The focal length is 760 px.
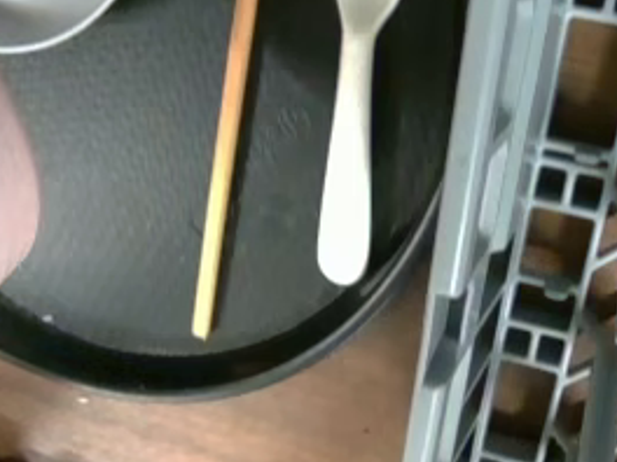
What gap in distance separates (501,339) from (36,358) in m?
0.24

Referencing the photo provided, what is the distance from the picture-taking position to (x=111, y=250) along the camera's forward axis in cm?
38.3

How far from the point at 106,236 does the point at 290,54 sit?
13.4 cm

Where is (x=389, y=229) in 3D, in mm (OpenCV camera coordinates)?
(34, 0, 313)

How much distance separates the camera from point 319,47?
0.30 m

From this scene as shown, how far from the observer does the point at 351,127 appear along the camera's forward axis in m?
0.30

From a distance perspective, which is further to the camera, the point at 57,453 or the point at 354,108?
the point at 57,453

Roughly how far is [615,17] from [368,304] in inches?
5.69

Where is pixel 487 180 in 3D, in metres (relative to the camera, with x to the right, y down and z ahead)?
(0.050, -0.014, 0.211)

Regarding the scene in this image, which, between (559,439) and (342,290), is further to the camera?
(342,290)

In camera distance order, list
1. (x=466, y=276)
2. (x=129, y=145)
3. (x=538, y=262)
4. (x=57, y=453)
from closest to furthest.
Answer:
(x=466, y=276)
(x=538, y=262)
(x=129, y=145)
(x=57, y=453)

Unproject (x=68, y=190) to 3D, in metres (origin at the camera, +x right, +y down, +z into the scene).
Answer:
(-0.109, -0.018, 0.380)

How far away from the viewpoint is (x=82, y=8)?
32.6cm

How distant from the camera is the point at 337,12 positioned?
0.967 feet

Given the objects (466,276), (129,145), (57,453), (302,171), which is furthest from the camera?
(57,453)

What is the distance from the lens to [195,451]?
415mm

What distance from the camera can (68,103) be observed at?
1.187 feet

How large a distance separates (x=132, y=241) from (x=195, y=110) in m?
0.08

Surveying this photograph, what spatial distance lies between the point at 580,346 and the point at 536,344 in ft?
0.06

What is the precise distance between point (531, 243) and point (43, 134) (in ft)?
0.74

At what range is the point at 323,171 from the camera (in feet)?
1.05

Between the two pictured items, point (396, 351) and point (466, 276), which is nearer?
point (466, 276)

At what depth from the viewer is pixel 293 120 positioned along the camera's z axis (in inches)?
12.49
